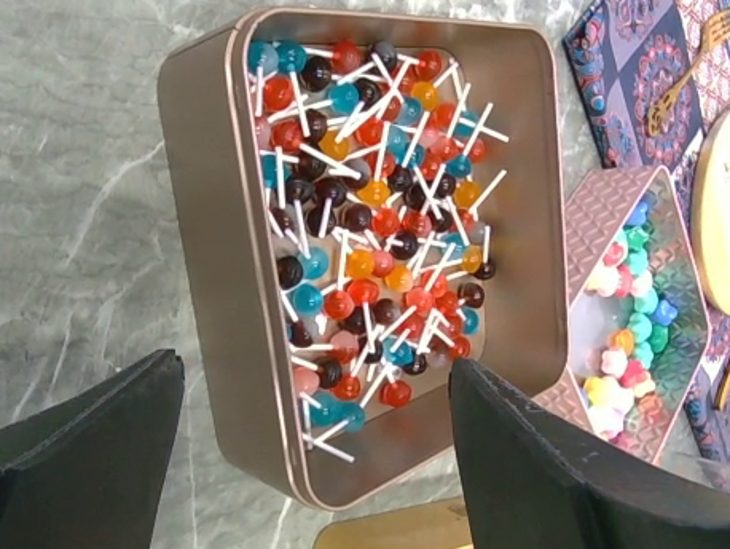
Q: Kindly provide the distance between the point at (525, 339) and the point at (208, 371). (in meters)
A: about 0.186 m
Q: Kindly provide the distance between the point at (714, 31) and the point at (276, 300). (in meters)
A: about 0.562 m
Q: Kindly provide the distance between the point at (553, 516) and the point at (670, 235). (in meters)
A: about 0.440 m
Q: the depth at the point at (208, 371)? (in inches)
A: about 10.0 in
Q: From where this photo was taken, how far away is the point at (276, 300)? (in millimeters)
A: about 208 mm
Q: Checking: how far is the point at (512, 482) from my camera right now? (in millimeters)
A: about 97 mm
